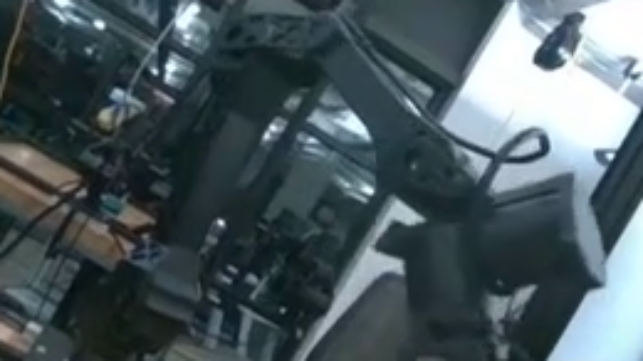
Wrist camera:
what is distance of pixel (152,243) to the camera 0.744 metres
please estimate depth for pixel (305,16) 0.735 metres
So how far away from us is pixel (443,30) in this picture? 4.794 metres
